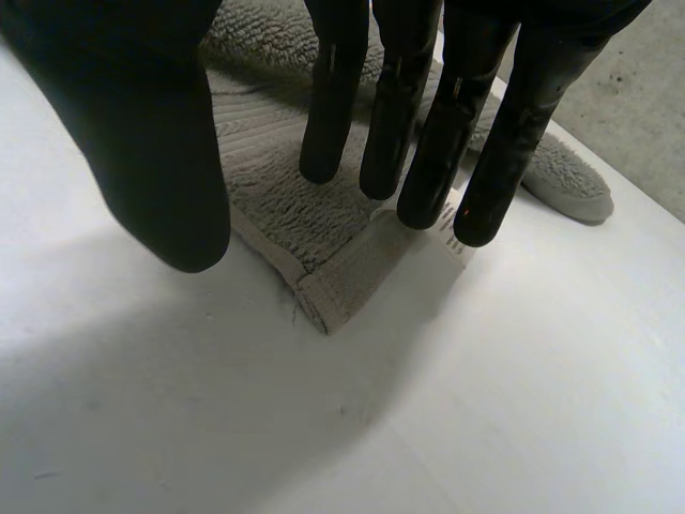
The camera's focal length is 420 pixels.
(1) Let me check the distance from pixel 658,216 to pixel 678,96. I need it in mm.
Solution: ~146 mm
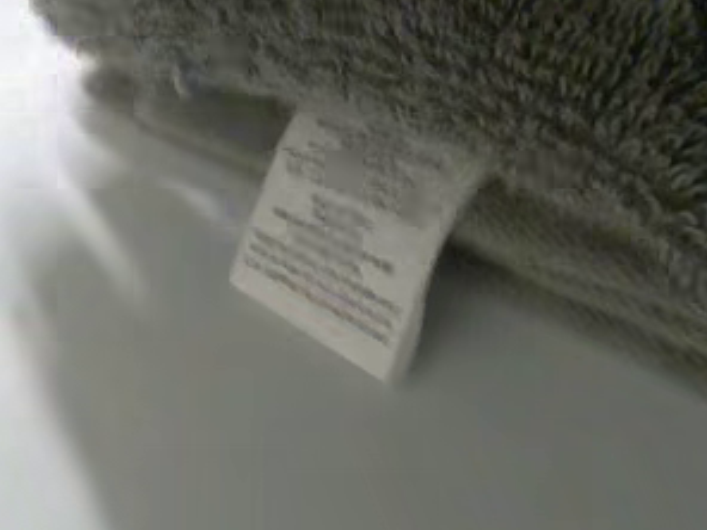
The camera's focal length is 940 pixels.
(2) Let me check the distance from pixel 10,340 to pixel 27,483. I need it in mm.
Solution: ~61 mm
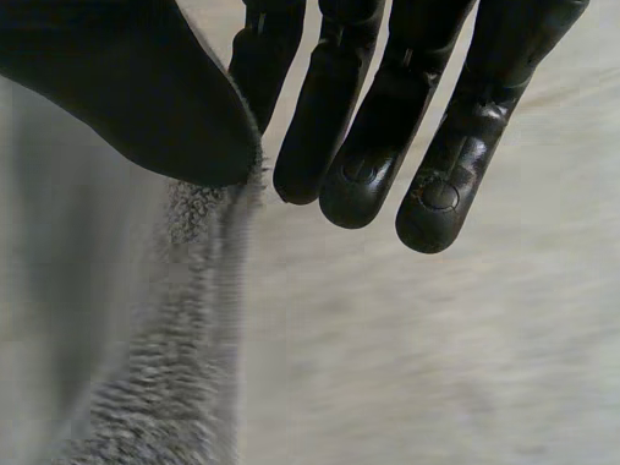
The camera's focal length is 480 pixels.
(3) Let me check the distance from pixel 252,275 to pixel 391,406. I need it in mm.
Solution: ~217 mm
